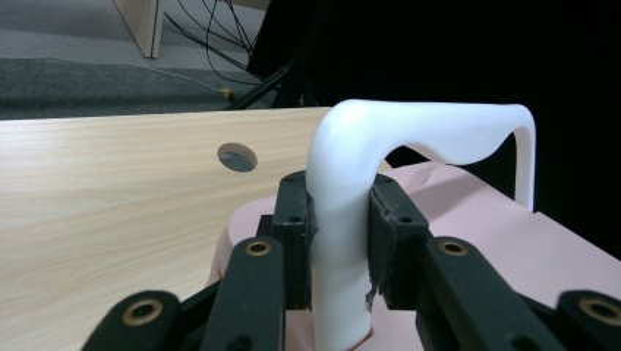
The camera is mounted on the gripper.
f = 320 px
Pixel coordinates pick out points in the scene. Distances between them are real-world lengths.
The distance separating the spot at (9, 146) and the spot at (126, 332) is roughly 0.33 meters.
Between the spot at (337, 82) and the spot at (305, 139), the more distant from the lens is the spot at (337, 82).
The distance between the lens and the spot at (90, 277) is 0.24 meters.
